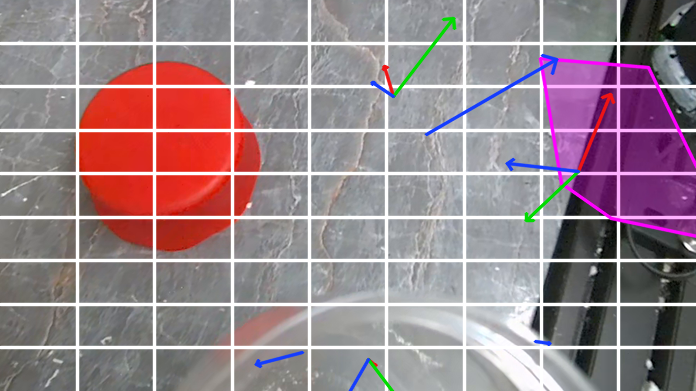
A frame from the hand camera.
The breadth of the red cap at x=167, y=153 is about 6 centimeters.
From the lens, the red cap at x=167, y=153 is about 20 centimeters away.
